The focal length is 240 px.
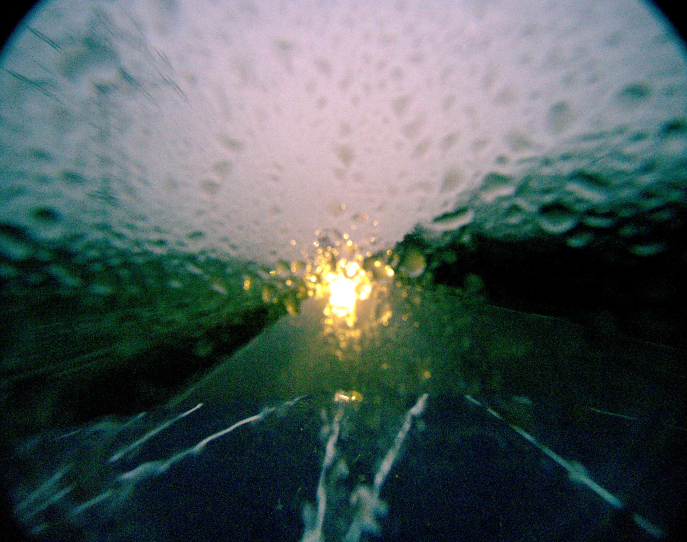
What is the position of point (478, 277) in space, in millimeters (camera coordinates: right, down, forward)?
(9838, 287, 17734)

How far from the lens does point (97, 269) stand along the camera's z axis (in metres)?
21.9

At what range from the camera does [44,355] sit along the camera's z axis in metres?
9.70

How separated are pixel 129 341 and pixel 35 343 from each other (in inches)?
196

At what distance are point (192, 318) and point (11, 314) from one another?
19754 millimetres

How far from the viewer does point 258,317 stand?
9.41 m

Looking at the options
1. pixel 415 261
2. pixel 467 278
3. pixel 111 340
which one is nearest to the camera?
pixel 111 340

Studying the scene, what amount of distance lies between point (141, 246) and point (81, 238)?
4399 millimetres

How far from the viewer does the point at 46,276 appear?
69.5 metres

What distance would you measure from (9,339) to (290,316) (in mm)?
14323

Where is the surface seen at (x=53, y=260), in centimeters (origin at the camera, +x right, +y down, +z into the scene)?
(-8666, -408, 7176)

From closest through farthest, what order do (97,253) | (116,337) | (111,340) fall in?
(111,340) → (116,337) → (97,253)

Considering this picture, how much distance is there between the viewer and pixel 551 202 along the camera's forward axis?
14.6 meters

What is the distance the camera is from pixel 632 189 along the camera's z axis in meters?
9.39

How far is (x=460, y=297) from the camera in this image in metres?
12.8

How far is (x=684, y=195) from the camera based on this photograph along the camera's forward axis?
6927 mm

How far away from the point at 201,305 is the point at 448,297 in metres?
20.8

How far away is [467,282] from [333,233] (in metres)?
50.6

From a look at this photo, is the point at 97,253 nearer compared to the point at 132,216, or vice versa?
the point at 97,253

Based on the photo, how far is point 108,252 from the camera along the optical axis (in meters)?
22.0

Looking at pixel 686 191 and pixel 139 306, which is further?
pixel 139 306

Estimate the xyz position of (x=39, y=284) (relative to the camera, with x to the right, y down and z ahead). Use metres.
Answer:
(-83.68, 3.06, 66.08)

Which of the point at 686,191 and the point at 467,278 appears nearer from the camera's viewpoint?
the point at 686,191
